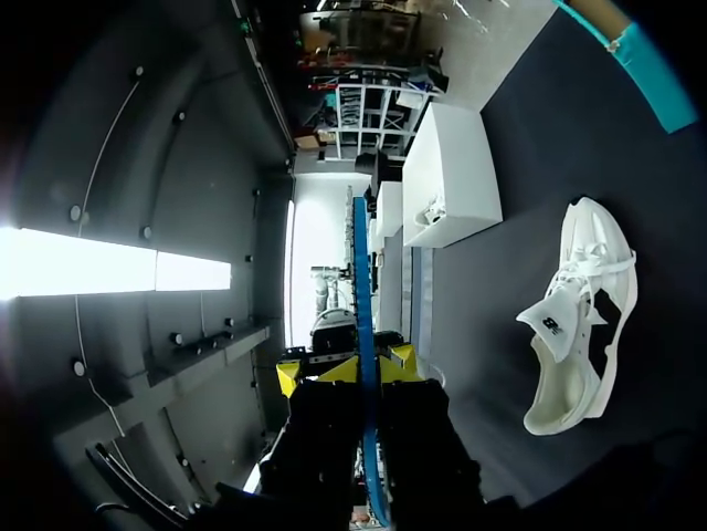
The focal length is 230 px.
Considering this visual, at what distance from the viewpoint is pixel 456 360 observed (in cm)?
63.6

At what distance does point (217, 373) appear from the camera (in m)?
2.965

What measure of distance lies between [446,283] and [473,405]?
16.02 inches

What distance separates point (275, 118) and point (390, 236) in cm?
375.0

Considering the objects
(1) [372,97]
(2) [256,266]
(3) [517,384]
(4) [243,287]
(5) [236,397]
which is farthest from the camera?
(2) [256,266]

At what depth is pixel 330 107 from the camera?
2.907 meters

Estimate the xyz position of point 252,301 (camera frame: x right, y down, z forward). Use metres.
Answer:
(-2.584, 0.641, 4.605)

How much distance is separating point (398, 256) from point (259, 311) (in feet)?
13.408

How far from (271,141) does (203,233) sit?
2.299 m

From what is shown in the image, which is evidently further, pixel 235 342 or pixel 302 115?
pixel 235 342

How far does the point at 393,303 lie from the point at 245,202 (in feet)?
12.779

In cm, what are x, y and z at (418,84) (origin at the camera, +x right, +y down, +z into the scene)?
(65.4, -255.5, 235.1)

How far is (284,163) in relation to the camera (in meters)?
4.613

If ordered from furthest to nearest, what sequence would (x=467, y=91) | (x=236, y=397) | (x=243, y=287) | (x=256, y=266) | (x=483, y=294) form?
(x=256, y=266), (x=243, y=287), (x=236, y=397), (x=467, y=91), (x=483, y=294)

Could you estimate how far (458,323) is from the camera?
2.119 ft

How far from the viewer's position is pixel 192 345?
8.040 ft

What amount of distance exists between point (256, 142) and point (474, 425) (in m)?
4.955

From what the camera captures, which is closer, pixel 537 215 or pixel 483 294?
pixel 537 215

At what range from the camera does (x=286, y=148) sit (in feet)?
14.591

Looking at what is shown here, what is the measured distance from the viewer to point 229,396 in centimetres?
318.7

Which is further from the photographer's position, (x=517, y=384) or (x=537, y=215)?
(x=517, y=384)

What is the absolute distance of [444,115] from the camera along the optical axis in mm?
435

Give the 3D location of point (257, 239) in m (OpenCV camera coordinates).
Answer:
(-2.448, -0.713, 4.613)
